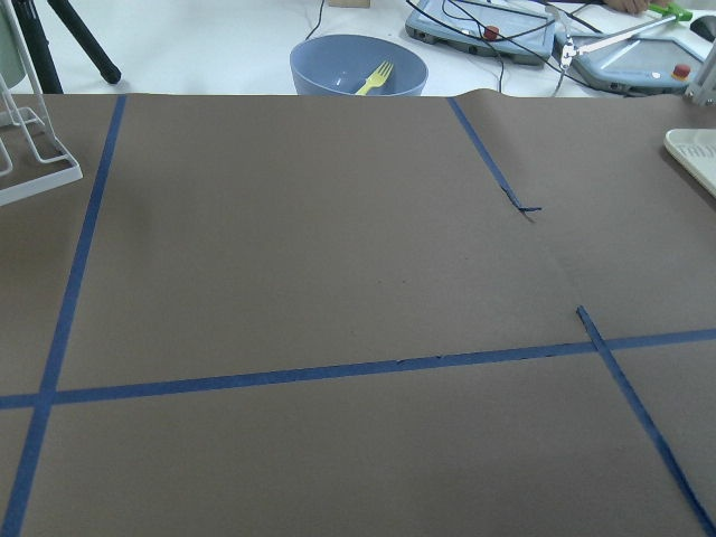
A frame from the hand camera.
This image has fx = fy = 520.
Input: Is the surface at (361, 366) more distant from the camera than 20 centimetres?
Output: yep
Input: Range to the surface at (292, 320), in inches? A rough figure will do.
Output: 16 inches or so.
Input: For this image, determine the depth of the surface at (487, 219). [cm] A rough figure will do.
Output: The camera is 51 centimetres from the surface at (487, 219).
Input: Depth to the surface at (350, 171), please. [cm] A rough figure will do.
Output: It's 54 centimetres away.
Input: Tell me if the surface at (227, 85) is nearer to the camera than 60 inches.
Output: yep
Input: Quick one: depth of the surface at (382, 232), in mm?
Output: Close to 481 millimetres.
